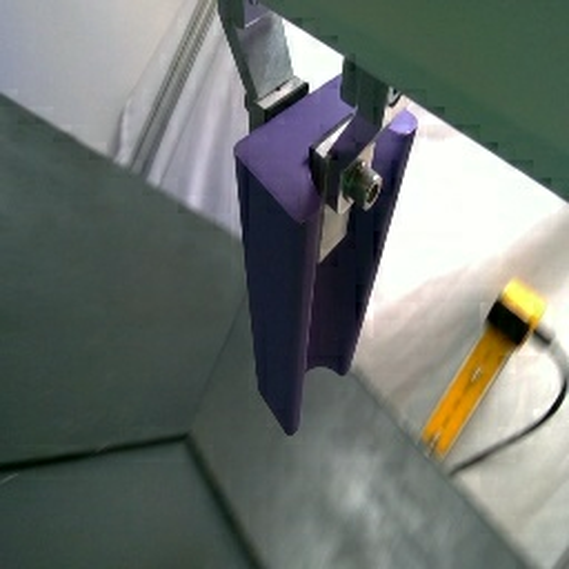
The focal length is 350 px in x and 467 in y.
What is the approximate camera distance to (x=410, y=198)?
0.550m

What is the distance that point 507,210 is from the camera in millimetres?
483

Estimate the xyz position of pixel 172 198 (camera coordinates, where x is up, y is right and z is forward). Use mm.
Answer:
(76, -122, 402)

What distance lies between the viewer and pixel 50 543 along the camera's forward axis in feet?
0.772

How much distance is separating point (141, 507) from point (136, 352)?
0.352ft

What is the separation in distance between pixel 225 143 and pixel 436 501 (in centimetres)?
62.6

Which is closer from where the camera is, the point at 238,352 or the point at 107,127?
the point at 238,352

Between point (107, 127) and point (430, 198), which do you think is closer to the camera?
point (430, 198)

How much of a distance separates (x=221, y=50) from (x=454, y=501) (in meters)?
0.784

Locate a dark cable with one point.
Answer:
[563, 392]

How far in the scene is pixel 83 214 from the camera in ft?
1.013

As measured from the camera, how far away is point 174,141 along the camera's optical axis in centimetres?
81.3

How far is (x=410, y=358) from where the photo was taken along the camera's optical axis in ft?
1.668

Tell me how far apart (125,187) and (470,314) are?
45.6cm

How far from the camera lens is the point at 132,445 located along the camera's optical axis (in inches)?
13.11

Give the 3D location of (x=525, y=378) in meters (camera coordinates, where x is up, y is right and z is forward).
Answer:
(-0.089, 0.319, 0.444)

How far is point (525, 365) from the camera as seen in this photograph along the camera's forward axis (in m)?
0.445

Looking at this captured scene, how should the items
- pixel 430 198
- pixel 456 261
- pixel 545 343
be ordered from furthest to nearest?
1. pixel 430 198
2. pixel 456 261
3. pixel 545 343
